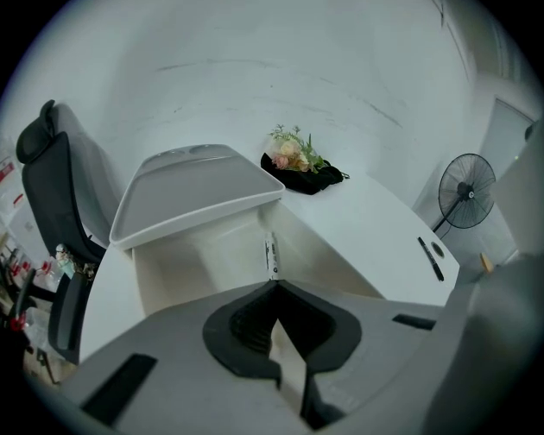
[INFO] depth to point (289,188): 0.335m
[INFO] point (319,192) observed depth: 0.349m
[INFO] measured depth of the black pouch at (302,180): 0.328m
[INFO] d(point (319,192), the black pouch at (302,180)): 0.061m
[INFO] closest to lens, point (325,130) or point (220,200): point (220,200)
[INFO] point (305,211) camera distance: 0.280m
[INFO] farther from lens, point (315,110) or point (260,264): point (315,110)
